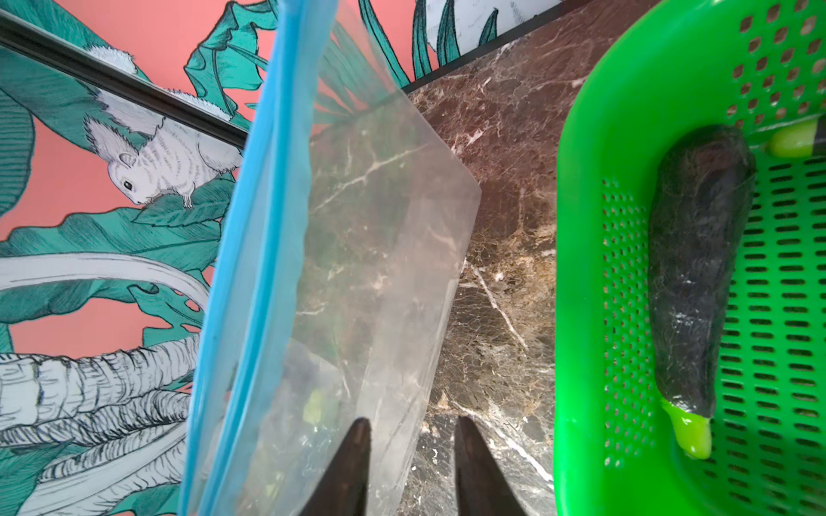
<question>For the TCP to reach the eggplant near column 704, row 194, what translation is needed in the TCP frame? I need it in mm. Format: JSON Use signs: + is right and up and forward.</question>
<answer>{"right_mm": 152, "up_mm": 52, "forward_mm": 88}</answer>
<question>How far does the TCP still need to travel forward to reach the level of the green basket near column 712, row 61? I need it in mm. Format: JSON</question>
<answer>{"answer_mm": 100}</answer>
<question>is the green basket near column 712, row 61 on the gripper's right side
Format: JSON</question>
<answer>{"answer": true}</answer>
